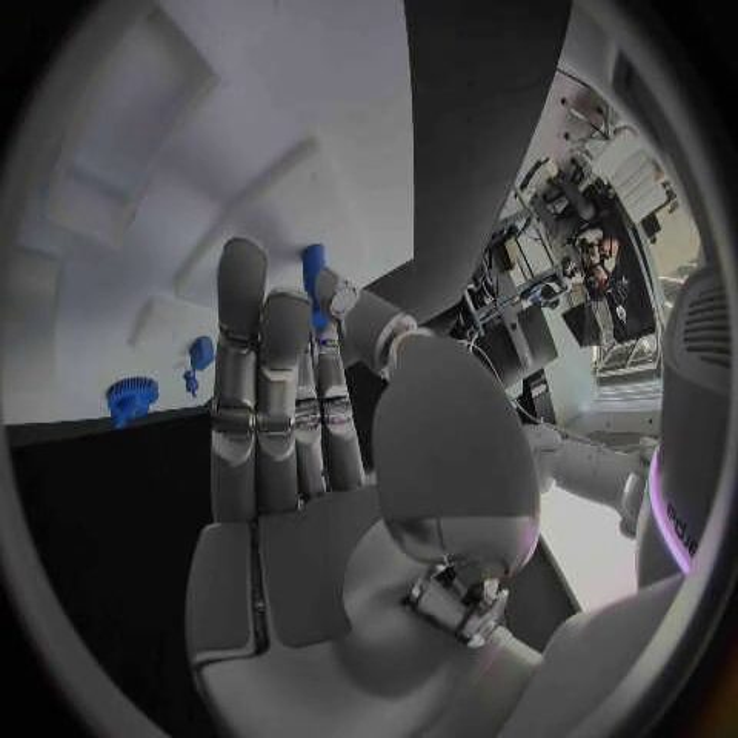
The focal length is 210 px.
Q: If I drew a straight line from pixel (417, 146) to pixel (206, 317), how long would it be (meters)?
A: 0.188
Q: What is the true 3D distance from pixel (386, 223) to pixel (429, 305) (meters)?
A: 0.337
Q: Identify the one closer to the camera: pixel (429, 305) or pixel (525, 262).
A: pixel (429, 305)
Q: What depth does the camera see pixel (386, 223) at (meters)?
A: 0.158
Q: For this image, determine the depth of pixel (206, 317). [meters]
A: 0.138
